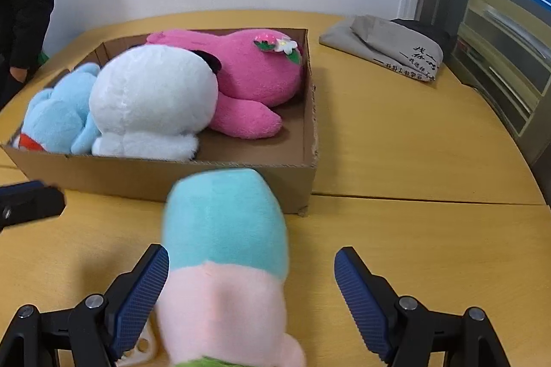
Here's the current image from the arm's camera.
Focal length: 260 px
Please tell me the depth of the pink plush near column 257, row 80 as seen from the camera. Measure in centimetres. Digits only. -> 32.9
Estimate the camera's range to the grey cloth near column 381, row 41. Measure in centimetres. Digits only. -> 51.7
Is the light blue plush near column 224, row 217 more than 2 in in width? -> Yes.
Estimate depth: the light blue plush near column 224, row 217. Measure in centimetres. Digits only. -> 17.3
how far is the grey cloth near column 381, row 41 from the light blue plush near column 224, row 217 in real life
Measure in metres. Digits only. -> 0.593
